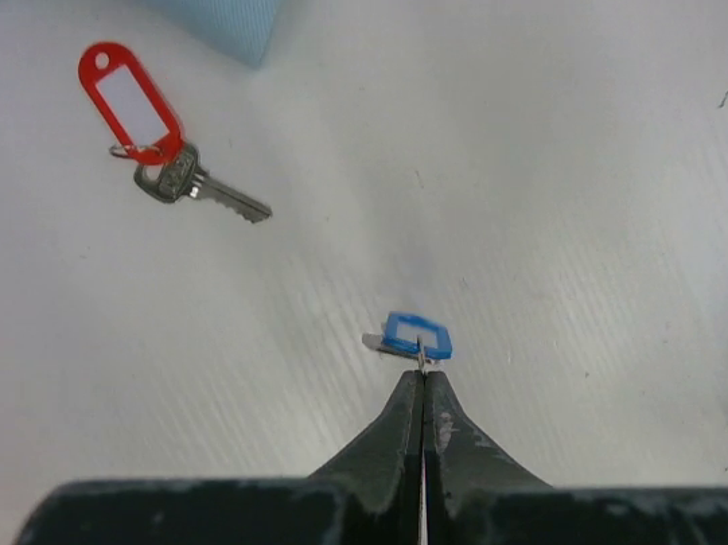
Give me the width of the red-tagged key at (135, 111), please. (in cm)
2.2 cm
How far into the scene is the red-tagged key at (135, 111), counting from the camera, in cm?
19.4 cm
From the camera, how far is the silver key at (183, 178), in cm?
19.8 cm
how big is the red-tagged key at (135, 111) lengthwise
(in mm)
49 mm
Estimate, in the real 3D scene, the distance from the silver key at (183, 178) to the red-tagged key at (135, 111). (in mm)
30 mm
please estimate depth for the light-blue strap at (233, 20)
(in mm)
170 mm
